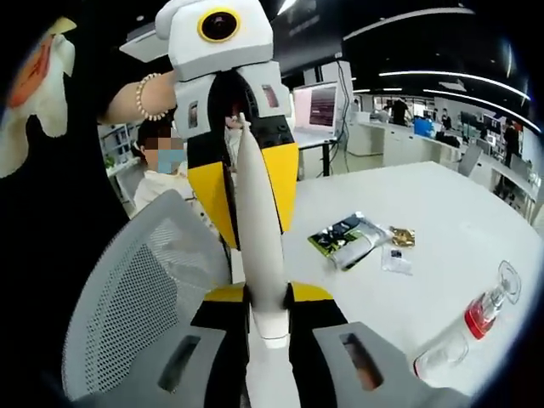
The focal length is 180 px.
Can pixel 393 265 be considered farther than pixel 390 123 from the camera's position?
No

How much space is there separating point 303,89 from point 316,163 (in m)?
1.38

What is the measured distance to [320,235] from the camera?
1.196 ft

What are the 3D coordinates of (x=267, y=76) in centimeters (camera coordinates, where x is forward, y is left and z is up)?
(11.1, 0.2, 9.7)

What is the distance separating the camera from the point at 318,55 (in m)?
0.45

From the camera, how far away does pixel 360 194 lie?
0.50 metres

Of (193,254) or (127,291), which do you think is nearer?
(127,291)

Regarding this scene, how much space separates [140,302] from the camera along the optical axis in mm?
149

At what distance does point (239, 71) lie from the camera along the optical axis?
11.1cm

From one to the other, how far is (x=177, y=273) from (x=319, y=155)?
2066 mm

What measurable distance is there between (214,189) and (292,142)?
0.166ft

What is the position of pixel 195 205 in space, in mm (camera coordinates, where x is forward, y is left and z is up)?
(683, 295, -1)

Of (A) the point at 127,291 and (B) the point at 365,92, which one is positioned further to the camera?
(B) the point at 365,92

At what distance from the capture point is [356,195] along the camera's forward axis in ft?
1.65

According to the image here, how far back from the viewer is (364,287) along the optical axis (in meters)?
0.23

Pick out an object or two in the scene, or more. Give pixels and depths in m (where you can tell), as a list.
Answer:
- dark packet [340, 236]: 0.347 m
- white squeeze tube [255, 221]: 0.086 m
- red bottle [484, 310]
- gold sachet [401, 236]: 0.307 m

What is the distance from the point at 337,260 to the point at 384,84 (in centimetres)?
580.3

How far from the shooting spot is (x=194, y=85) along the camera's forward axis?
10.7 centimetres
